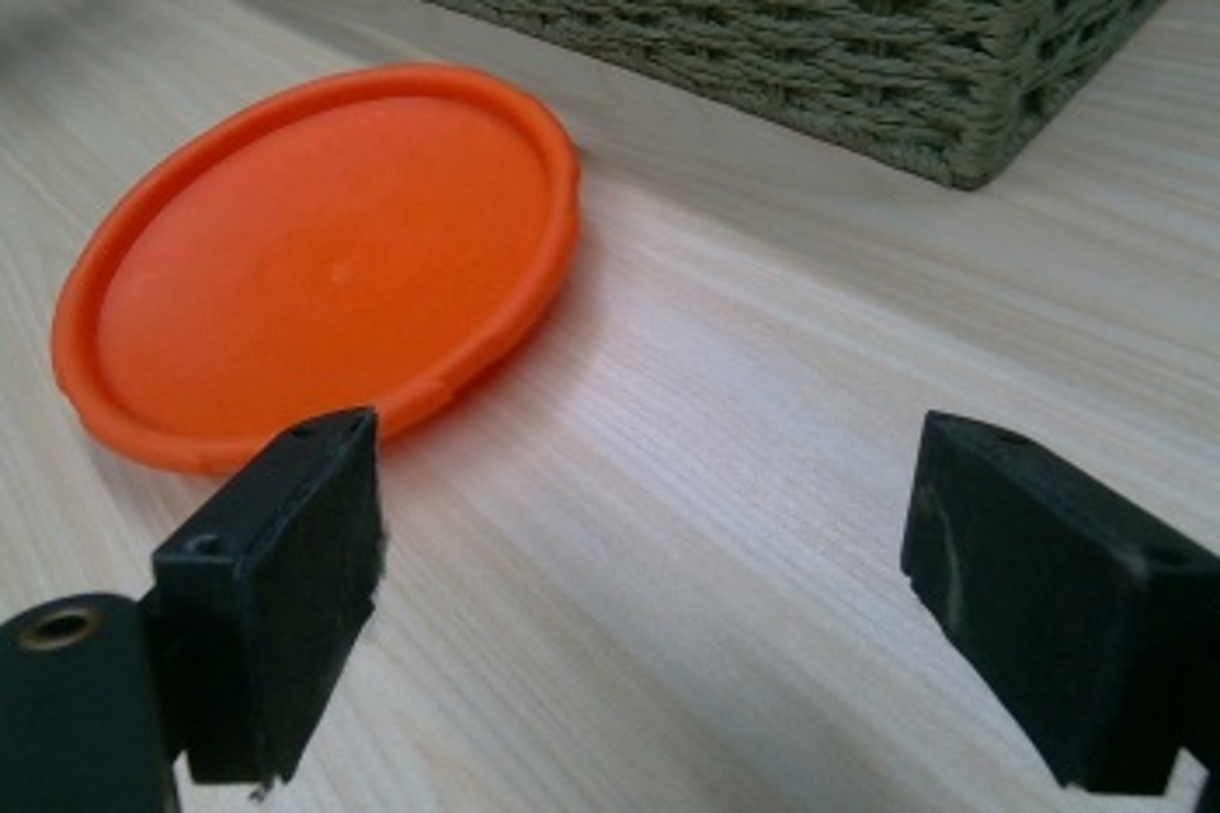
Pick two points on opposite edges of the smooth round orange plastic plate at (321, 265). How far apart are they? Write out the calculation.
Physical span ≈ 14.8 cm
Edges: (56, 324), (575, 208)
Apparent span = √((575 - 56)² + (324 - 208)²) = 532 px
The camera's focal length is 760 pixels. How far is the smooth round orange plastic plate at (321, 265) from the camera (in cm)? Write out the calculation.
Depth = focal length · physical span / apparent span = 760 · 14.8 / 532 = 21.1 cm
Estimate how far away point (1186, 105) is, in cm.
19.3
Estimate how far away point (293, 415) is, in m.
0.192
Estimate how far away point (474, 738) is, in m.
0.142
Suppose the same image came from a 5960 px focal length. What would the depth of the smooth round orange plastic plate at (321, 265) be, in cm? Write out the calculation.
Depth = focal length · physical span / apparent span = 5960 · 14.8 / 532 = 165.8 cm
